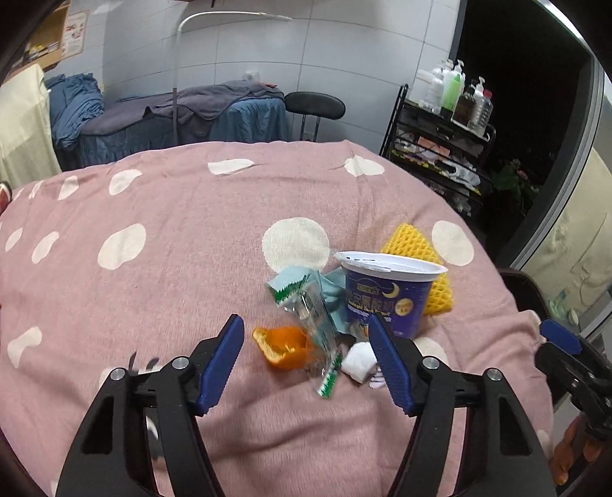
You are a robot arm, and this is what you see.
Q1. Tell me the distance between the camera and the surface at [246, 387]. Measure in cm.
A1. 13

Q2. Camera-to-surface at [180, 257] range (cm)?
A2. 20

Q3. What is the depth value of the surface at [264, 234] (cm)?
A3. 23

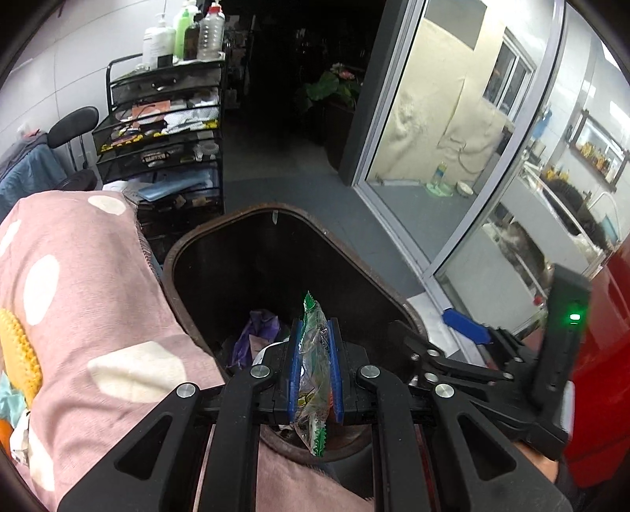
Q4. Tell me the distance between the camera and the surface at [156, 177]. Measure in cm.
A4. 58

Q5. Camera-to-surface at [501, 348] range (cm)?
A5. 15

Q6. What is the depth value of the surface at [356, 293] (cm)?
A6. 31

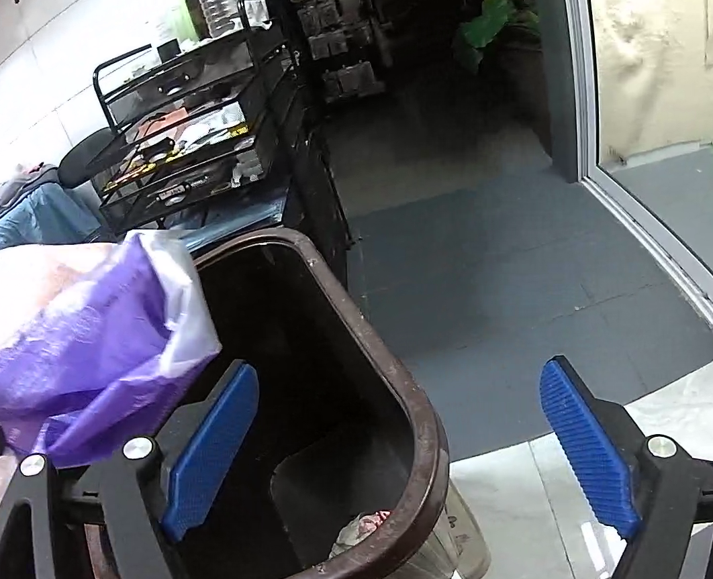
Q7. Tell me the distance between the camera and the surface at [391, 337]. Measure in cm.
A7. 113

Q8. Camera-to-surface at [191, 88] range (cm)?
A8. 67

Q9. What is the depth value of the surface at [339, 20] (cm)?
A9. 262

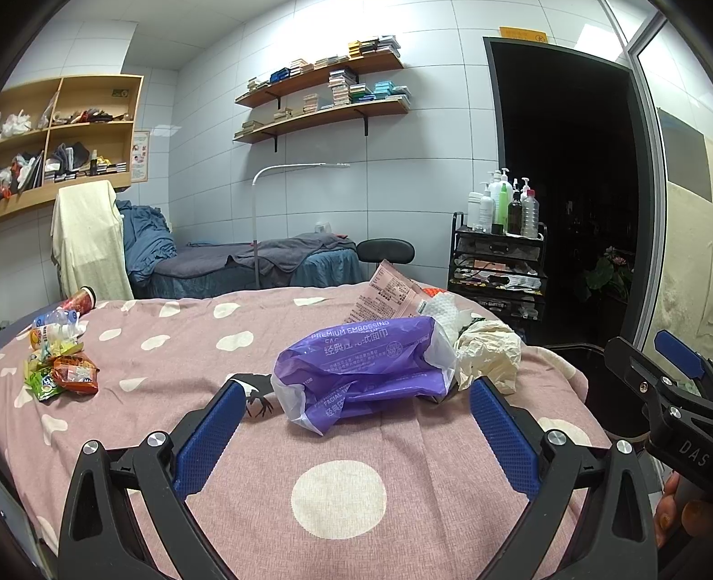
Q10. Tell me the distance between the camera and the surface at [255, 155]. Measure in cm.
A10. 183

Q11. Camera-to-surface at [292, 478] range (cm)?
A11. 17

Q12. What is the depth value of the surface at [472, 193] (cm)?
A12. 107

